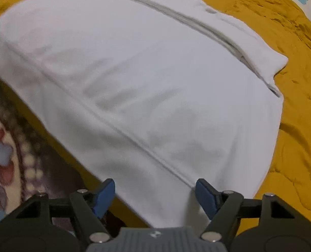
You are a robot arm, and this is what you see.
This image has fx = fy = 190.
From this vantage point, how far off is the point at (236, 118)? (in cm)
around 22.4 cm
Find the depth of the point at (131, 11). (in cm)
around 33.3 cm
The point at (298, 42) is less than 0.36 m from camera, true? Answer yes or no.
no
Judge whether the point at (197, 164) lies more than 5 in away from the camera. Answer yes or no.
yes
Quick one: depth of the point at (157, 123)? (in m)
around 0.189 m
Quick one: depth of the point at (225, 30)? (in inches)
around 17.2 in
